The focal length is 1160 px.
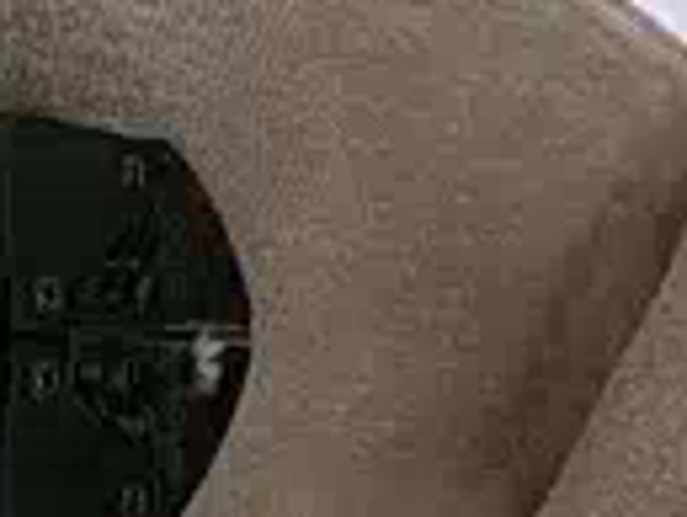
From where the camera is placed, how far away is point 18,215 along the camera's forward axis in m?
0.162

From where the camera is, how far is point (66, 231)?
0.166m

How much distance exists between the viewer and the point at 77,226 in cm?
16.8

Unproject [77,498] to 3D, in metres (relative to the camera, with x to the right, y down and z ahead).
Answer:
(-0.035, 0.033, 0.169)

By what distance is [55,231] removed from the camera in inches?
6.50

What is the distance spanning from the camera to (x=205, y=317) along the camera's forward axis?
18.5cm

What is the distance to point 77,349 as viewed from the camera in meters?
0.168

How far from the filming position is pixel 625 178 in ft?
0.721

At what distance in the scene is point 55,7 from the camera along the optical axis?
6.98 inches

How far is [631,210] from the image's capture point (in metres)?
0.221
